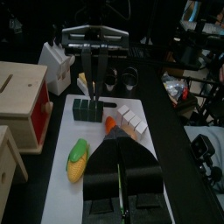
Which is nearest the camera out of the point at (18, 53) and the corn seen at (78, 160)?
the corn seen at (78, 160)
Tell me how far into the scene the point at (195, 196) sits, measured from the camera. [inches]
about 12.8 in
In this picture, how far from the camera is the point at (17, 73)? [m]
about 0.322 m
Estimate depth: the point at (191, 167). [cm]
about 36.7 cm
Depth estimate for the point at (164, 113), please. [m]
about 0.478 m
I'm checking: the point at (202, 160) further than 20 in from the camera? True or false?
false
